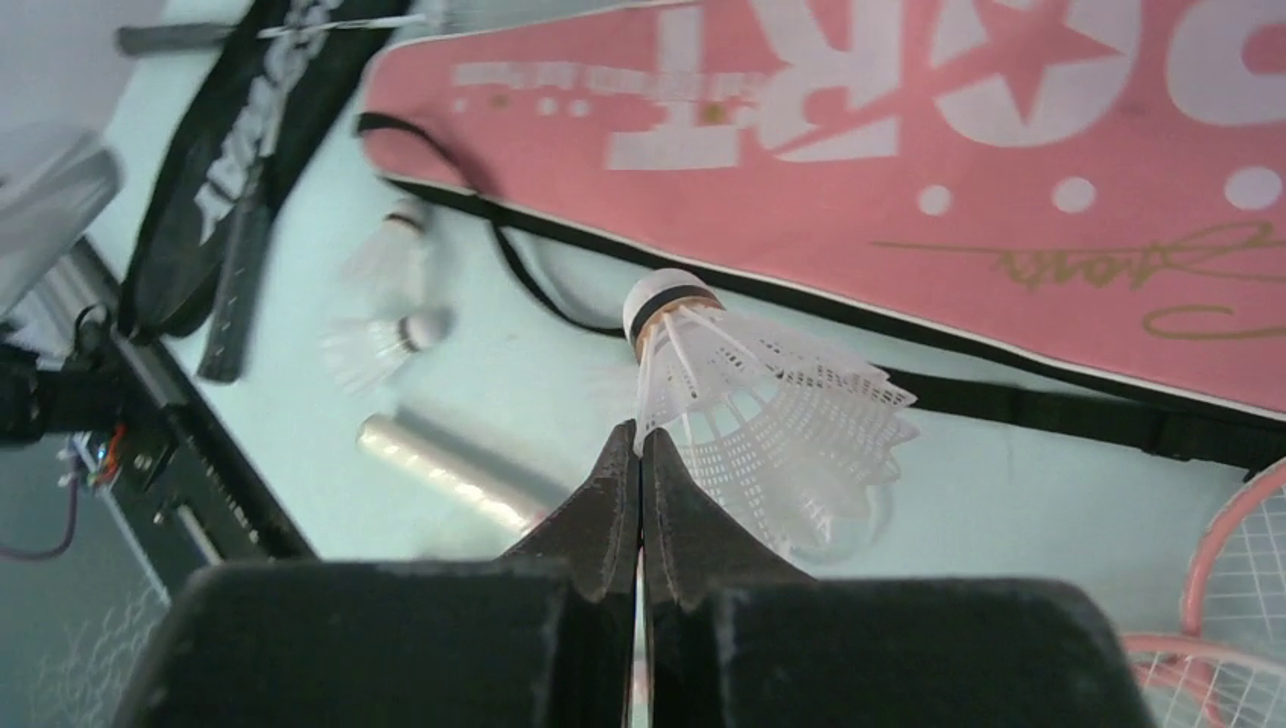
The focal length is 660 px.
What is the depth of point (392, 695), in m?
0.030
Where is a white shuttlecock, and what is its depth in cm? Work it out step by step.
Location: (367, 345)
Opposite edges: (324, 358), (428, 348)
Apparent size = sqrt((428 - 324)^2 + (358 - 348)^2) = 104 px
Real size ≈ 7.4 cm
Distance = focal length * real size / apparent size = 660 * 7.4 / 104 = 47.0 cm
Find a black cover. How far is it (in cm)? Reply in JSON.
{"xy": [167, 291], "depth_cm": 60.9}
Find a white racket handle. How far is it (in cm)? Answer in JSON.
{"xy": [502, 501], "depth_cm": 42.3}
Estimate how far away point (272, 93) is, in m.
0.582
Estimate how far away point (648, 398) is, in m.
0.151
